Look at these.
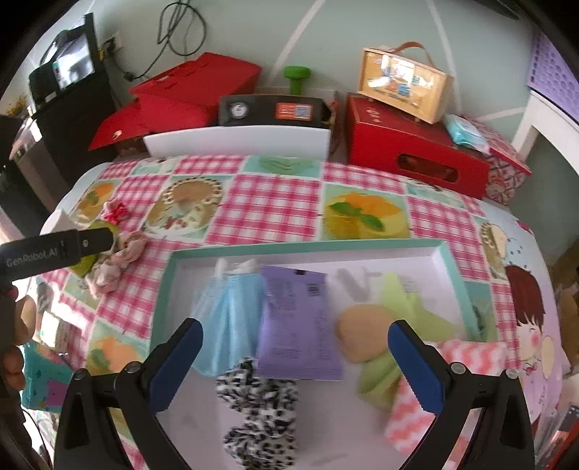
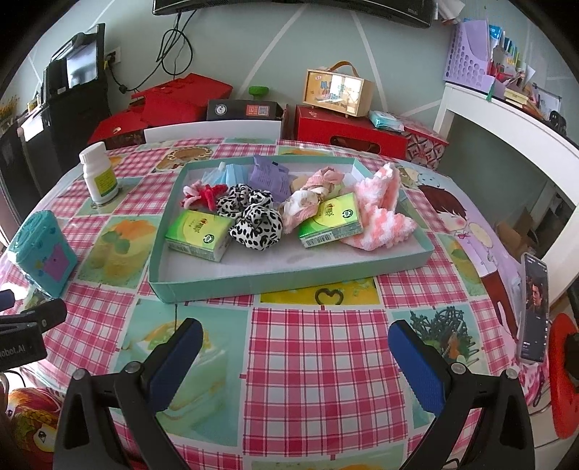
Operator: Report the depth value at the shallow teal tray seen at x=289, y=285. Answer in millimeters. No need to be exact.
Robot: approx. 196 mm
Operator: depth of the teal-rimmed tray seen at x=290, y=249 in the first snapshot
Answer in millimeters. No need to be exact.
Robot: approx. 209 mm
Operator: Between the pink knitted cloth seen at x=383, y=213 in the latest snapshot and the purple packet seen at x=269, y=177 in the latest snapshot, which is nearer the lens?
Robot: the pink knitted cloth
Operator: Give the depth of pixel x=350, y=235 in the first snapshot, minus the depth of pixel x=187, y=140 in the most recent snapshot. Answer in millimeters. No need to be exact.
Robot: -197 mm
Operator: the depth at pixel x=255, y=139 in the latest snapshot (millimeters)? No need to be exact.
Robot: approx. 456 mm
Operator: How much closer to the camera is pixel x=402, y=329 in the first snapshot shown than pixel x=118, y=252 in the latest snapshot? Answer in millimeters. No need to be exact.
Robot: 121 mm
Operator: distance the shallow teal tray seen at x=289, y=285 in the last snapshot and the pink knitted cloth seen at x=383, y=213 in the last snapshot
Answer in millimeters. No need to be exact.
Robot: approx. 112 mm
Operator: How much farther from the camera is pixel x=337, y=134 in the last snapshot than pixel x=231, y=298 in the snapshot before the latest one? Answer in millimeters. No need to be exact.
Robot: 365 mm
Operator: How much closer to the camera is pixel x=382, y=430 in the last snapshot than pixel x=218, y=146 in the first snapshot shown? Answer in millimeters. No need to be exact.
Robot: 255 mm
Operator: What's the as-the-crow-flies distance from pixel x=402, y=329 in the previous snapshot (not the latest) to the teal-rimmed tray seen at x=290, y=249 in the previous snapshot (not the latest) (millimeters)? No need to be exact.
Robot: approx. 136 mm
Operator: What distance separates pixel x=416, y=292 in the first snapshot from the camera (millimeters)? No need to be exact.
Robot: approx. 204 mm
